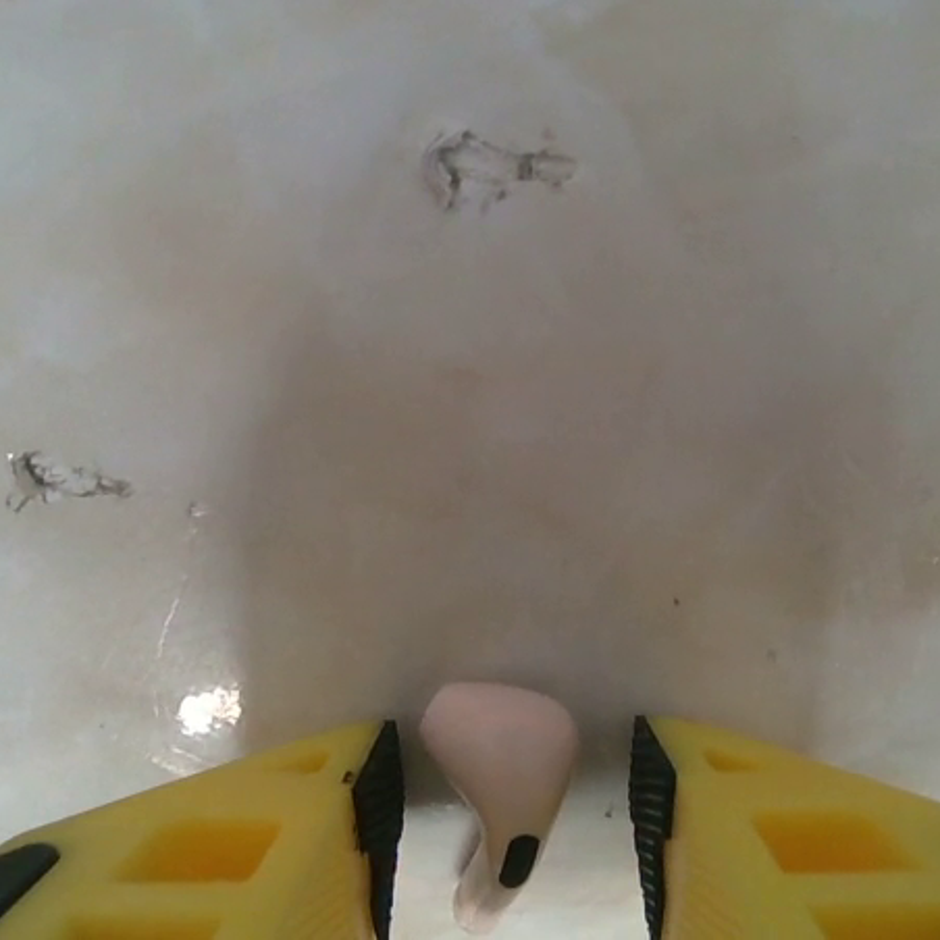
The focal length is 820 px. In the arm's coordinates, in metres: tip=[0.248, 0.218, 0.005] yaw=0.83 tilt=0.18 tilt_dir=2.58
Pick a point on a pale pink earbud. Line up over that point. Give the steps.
Pale pink earbud: at (495, 741)
Going straight down, the gripper lands at: (517, 758)
Offset right in the image: about -0.002 m
Offset up in the image: about 0.006 m
Image right, in the arm's axes = (cos(yaw), sin(yaw)) = (cos(0.83), sin(0.83)) = (0.675, 0.738)
Image up, in the arm's axes = (-sin(yaw), cos(yaw)) = (-0.738, 0.675)
Move = offset right * image right + offset up * image up = -0.002 * (0.675, 0.738) + 0.006 * (-0.738, 0.675) = (-0.006, 0.003) m
New position = tip + move = (0.248, 0.218) + (-0.006, 0.003) = (0.242, 0.221) m
Distance to move = sqrt((-0.006)^2 + 0.003^2) = 0.007 m
Lined up to begin with (within 0.02 m)? 0.007 < 0.02, so yes
